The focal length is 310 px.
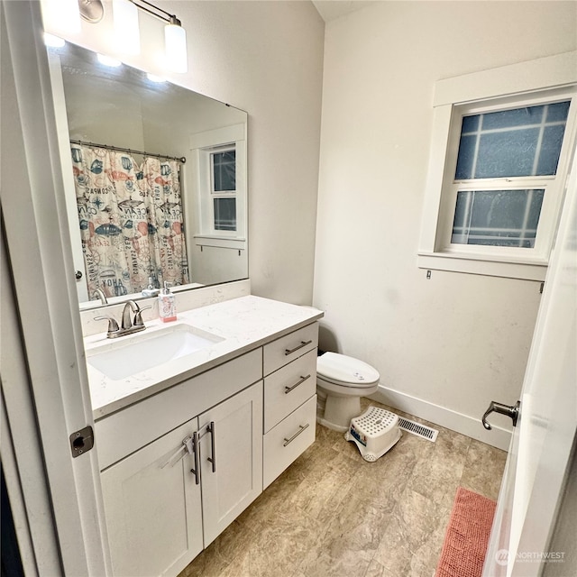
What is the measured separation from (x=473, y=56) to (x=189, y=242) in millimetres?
1806

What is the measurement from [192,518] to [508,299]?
1.84 meters

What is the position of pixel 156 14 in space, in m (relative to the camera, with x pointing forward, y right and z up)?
(1.16, -0.50, 1.04)

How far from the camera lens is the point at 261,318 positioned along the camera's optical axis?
55.7 inches

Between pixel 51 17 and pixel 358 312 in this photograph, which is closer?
pixel 51 17

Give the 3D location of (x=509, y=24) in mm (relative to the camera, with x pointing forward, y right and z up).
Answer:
(1534, 1109, 1322)

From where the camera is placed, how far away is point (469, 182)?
183 centimetres

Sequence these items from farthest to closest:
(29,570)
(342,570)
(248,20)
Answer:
(248,20) → (342,570) → (29,570)

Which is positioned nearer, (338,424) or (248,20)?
(248,20)

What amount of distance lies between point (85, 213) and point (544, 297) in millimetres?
1520

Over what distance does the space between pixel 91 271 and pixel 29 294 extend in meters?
0.86

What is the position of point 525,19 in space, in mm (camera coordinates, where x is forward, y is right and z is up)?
(1496, 1157, 1315)

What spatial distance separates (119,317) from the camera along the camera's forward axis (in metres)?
1.25

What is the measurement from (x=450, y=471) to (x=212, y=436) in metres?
1.40

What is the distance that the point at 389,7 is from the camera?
183 centimetres

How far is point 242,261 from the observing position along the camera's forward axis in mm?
1781

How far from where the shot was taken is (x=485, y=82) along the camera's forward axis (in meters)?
1.62

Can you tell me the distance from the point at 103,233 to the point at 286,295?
4.07ft

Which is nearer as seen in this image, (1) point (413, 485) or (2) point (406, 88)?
(1) point (413, 485)

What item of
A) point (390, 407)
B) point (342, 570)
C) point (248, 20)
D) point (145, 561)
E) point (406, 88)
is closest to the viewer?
point (145, 561)

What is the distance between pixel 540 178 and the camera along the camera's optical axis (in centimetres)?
162

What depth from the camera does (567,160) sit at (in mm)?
1502

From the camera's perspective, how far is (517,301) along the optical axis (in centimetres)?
168
